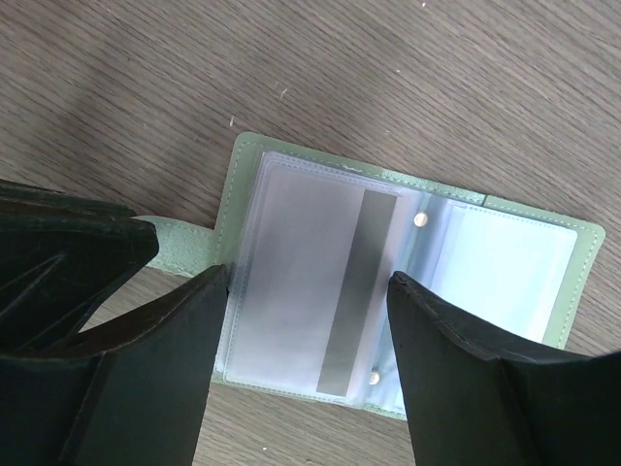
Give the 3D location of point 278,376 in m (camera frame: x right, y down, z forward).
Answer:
(-0.014, 0.061, 0.162)

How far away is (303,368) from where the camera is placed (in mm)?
162

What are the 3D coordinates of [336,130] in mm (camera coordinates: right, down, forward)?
(9, -40, 149)

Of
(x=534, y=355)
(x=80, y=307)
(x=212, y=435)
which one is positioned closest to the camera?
(x=534, y=355)

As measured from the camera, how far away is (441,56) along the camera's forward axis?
0.482 feet

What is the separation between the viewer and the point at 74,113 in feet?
0.461

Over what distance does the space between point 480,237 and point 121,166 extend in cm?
14.7

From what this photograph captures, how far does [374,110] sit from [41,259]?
121mm

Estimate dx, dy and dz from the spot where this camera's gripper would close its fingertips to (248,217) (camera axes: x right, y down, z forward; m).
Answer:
(-0.022, -0.024, 0.001)

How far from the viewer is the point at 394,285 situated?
136 millimetres

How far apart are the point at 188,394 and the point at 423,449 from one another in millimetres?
66

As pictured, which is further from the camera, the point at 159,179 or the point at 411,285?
the point at 159,179

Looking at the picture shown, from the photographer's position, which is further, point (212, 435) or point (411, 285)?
point (212, 435)

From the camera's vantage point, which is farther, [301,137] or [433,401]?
[301,137]

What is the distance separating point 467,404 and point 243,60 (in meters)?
0.132

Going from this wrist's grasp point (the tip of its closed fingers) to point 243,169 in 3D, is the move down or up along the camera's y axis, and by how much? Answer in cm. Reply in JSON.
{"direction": "up", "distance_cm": 4.3}

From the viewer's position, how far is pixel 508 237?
0.526 feet

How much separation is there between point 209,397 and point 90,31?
0.152m

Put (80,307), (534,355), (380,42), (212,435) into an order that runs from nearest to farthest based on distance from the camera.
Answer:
(534,355) < (80,307) < (380,42) < (212,435)

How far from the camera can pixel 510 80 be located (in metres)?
0.150

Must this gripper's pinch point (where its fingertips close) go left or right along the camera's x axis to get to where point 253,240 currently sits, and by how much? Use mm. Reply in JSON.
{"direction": "left", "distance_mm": 20}

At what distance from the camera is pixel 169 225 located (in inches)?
5.91

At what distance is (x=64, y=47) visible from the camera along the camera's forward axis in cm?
13.6

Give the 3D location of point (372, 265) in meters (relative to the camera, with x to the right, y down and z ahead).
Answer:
(0.025, 0.013, 0.155)

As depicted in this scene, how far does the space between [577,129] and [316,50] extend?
0.368 feet

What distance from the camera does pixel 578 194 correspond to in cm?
16.1

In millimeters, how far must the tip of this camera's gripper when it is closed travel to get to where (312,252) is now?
11
